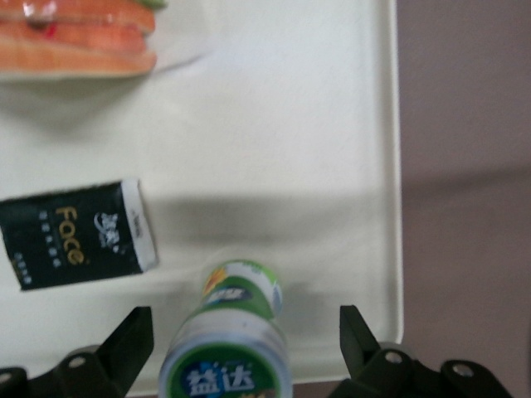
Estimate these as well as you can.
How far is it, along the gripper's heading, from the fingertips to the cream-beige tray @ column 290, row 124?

4.6 cm

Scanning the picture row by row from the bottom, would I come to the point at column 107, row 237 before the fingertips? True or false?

False

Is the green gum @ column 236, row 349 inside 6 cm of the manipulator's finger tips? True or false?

True

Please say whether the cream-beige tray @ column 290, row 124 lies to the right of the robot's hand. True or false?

True

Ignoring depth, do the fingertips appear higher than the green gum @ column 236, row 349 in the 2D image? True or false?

True

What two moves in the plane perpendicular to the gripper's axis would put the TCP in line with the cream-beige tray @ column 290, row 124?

2.2 cm to the right, then 9.2 cm up

